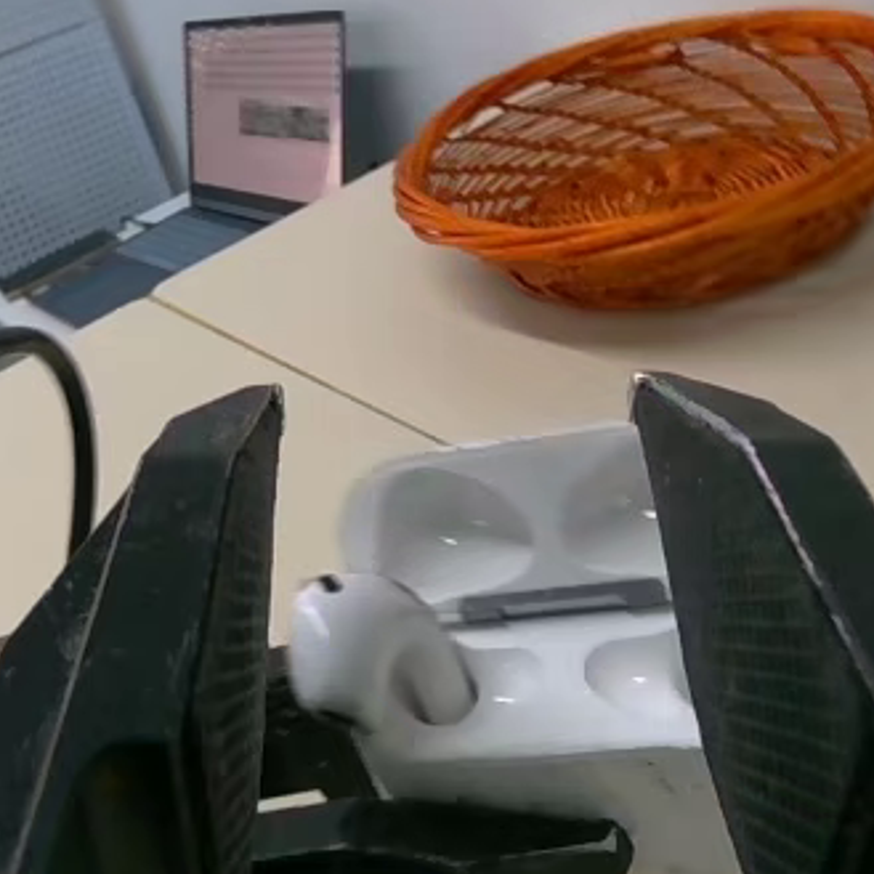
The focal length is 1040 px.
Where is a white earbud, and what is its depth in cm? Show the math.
Pixel: (375, 654)
Endpoints: (382, 577), (382, 723)
Apparent size = 723 - 577 = 146 px
Physical size ≈ 1.6 cm
Depth = focal length * physical size / apparent size = 1040 * 1.6 / 146 = 11.4 cm
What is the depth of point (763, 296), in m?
0.514
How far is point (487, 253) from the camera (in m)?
0.519
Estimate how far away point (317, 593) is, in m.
0.124
